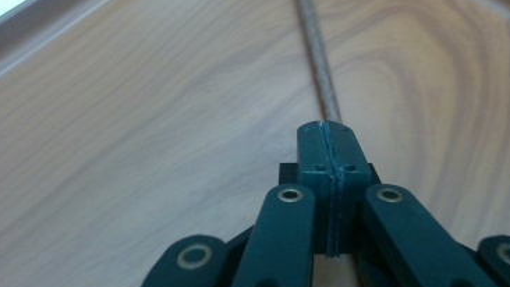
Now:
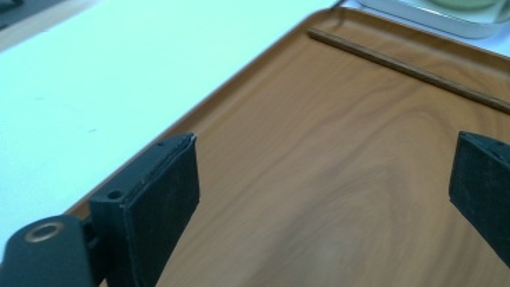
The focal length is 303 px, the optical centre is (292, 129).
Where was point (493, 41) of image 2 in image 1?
out of view
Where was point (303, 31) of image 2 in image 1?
out of view
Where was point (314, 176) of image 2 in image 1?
[192, 160]
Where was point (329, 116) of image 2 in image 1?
[235, 57]
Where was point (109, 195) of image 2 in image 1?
on the gripper
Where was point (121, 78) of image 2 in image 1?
out of view
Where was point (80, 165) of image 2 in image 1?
out of view
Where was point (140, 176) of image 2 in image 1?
on the gripper
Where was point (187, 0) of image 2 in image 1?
out of view
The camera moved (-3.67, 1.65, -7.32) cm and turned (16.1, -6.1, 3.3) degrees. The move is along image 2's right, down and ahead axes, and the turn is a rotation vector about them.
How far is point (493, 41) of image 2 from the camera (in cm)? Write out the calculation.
Match in image 1: out of view, so can't triangulate
Estimated depth ≈ 25.0 cm
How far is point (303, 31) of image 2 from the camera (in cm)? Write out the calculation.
Match in image 1: out of view, so can't triangulate
Estimated depth ≈ 26.5 cm
